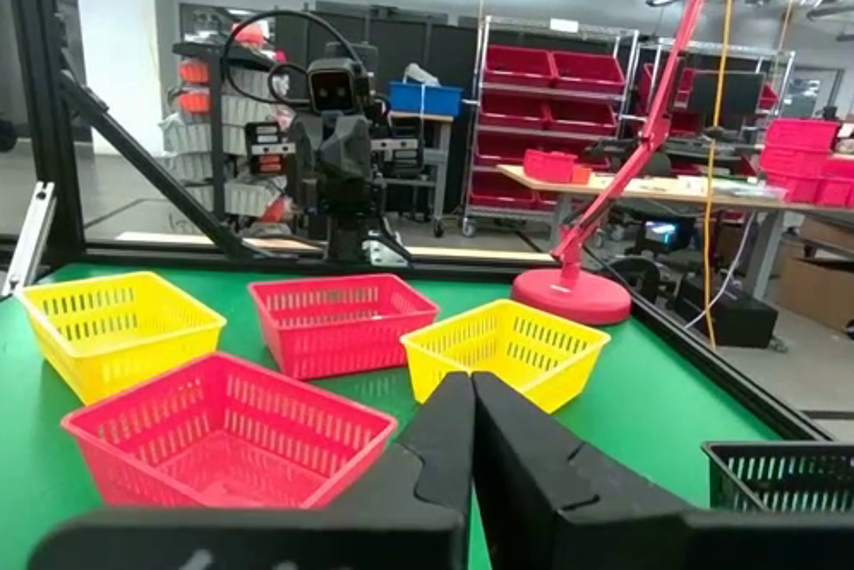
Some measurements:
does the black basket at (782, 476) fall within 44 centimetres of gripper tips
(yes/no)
yes
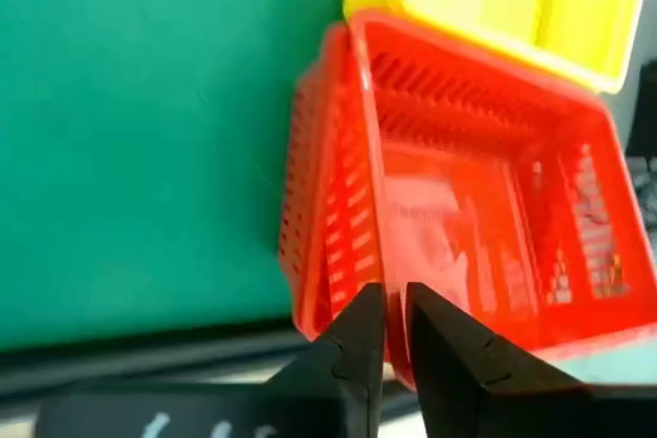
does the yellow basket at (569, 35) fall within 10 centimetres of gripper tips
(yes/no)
no
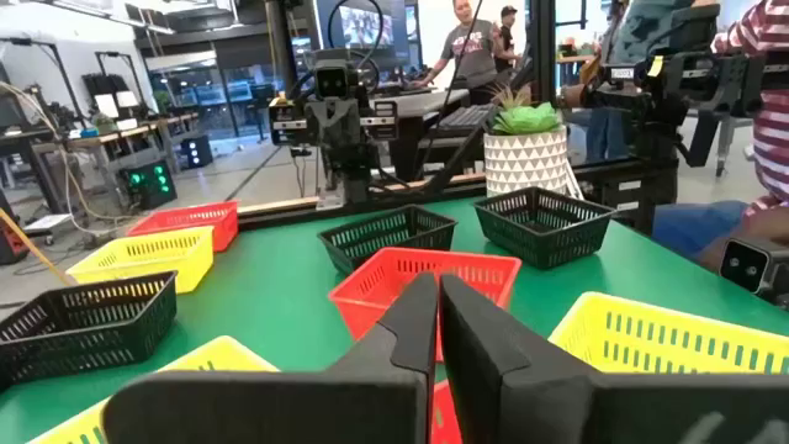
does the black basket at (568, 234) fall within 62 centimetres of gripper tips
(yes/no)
yes
